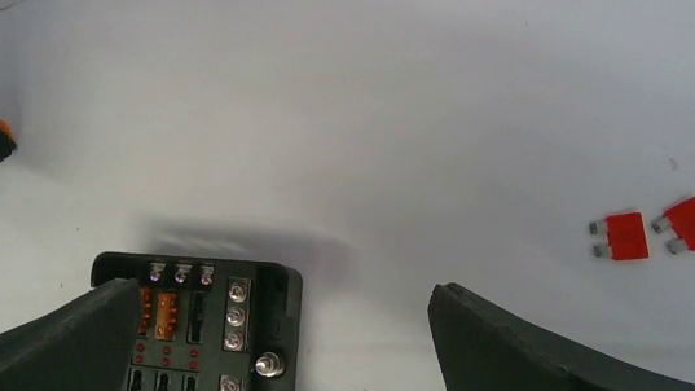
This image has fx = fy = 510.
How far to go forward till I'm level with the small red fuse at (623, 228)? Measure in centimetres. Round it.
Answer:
5 centimetres or so.
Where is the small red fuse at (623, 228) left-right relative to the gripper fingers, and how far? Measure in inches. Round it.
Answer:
5 inches to the right or so.
